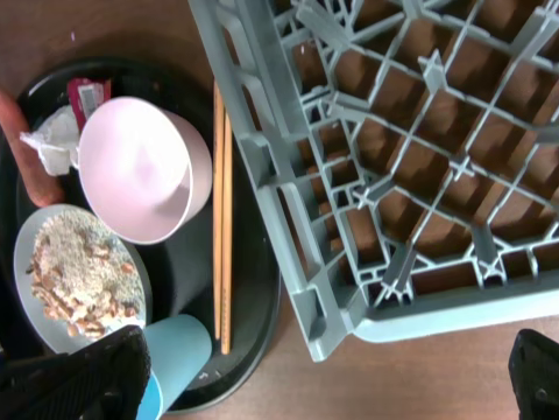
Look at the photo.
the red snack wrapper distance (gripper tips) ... 14.4 in
